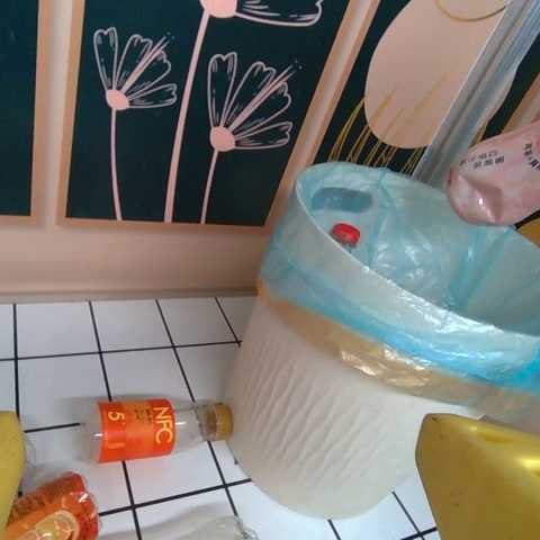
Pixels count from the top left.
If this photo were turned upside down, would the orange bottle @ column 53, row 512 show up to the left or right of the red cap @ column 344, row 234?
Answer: right
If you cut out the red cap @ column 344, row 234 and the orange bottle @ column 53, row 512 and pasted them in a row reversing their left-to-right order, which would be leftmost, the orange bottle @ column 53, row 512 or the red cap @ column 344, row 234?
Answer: the red cap
